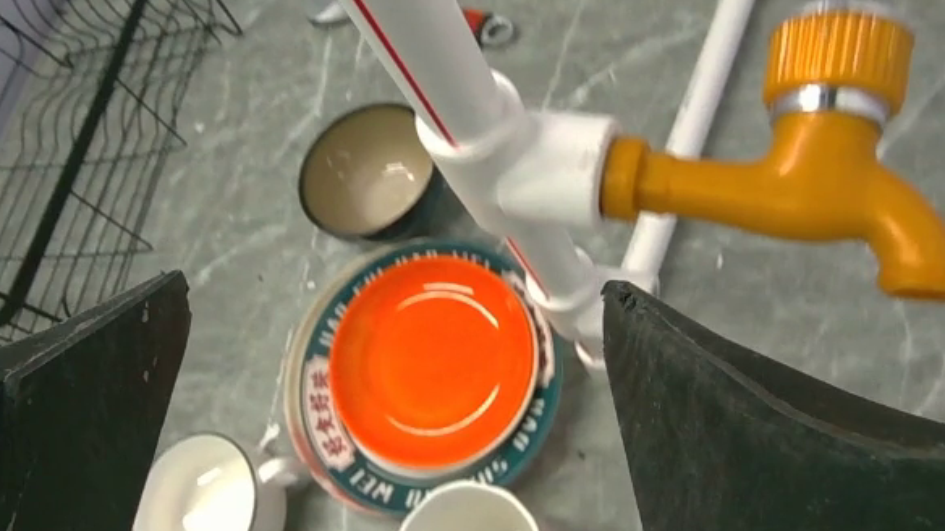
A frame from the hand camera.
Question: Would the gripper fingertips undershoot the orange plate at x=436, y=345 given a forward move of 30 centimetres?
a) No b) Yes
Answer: a

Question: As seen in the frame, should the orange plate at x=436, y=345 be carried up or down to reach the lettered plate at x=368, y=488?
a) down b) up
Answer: a

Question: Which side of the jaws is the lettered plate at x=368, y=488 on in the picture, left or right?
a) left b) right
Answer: a

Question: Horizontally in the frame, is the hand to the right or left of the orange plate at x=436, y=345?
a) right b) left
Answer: b

